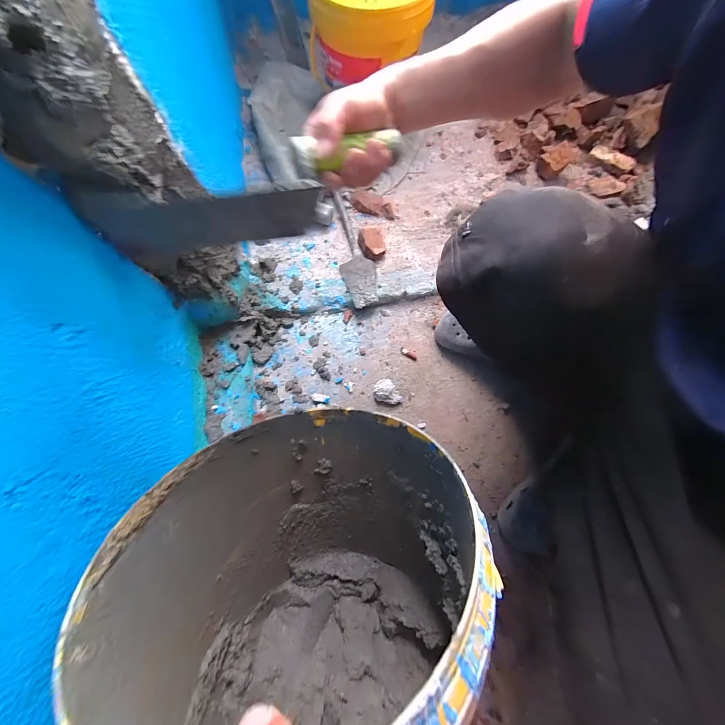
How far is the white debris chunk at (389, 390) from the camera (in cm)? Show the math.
Opposite edges: (373, 396), (402, 396)
Physical size ≈ 5.8 cm
Apparent size = 402 - 373 = 29 px
Focal length ≈ 320 px
Distance from the camera = focal length * physical size / apparent size = 320 * 5.8 / 29 = 64.0 cm
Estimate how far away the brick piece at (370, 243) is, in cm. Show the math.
Opposite edges: (372, 226), (372, 260)
Physical size ≈ 7.6 cm
Apparent size = 260 - 226 = 34 px
Distance from the camera = focal length * physical size / apparent size = 320 * 7.6 / 34 = 71.5 cm
